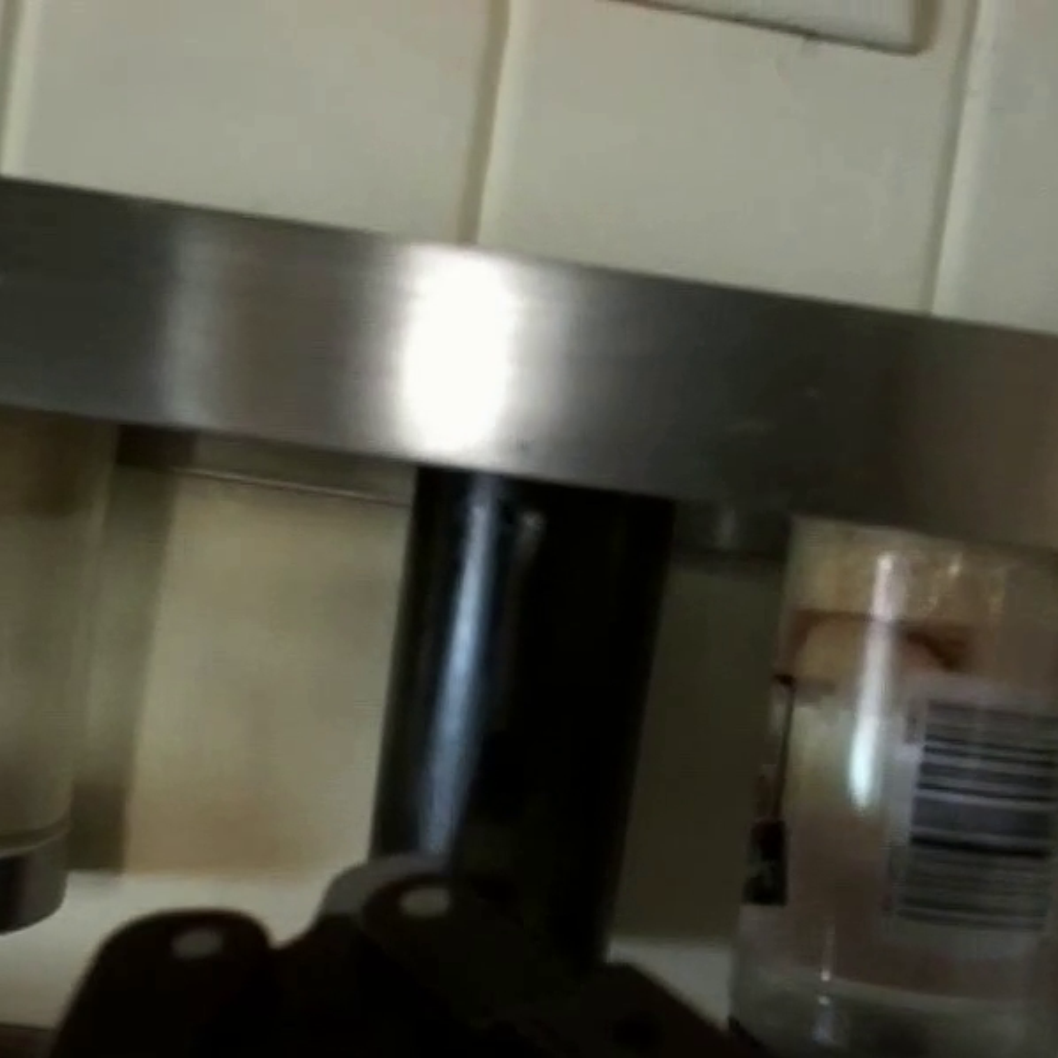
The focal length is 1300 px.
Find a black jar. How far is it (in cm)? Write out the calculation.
Location: (529, 708)
Endpoints: (387, 700), (640, 733)
Span in pixels = sqrt((640 - 387)^2 + (733 - 700)^2) = 255 px
True span ≈ 3.8 cm
Distance = focal length * true span / span in pixels = 1300 * 3.8 / 255 = 19.4 cm
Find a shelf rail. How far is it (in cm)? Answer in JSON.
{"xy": [609, 374], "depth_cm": 14.7}
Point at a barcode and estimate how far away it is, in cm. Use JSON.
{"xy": [981, 781], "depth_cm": 16.4}
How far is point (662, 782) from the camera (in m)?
0.238
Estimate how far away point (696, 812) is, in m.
0.239
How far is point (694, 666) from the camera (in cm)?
23.7
